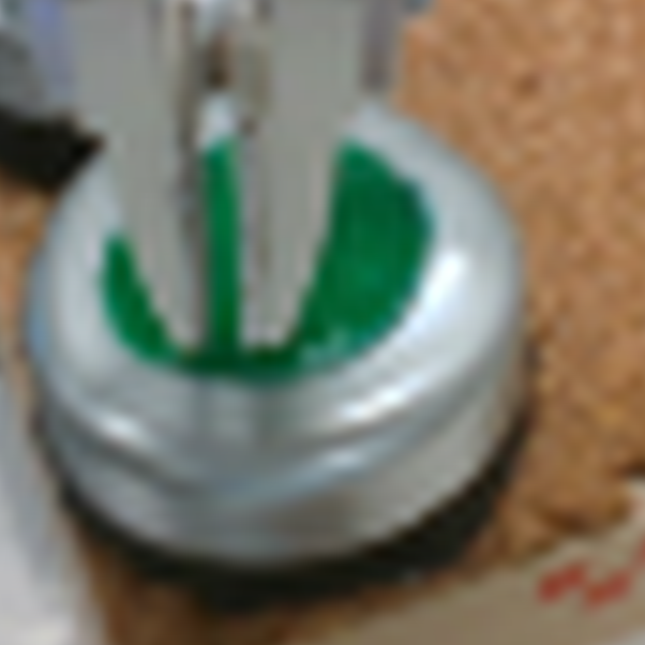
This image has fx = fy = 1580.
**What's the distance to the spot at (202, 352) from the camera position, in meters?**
0.195 meters

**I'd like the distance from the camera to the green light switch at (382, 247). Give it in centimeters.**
20.5 centimeters

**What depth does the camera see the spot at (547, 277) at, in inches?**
9.8 inches

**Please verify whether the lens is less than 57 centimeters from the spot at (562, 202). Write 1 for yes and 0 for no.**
1

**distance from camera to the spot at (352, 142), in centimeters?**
21.8 centimeters

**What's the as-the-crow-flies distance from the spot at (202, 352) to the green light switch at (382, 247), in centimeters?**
2.8 centimeters

